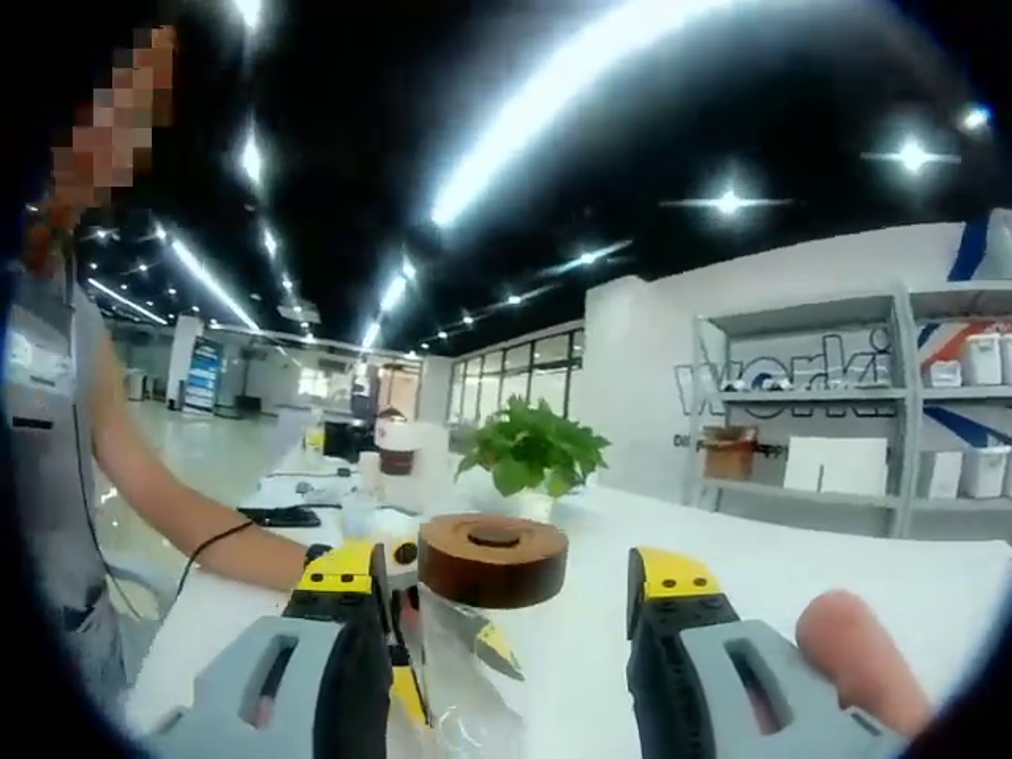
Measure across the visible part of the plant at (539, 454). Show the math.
Actual size ≈ 28.8 cm
Edge pixels: (481, 428), (587, 476)
Size in the image = √((587 - 481)² + (476 - 428)²) = 116 px
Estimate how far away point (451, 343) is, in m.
6.082
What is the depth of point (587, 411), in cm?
351.3
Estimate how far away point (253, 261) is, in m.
3.208
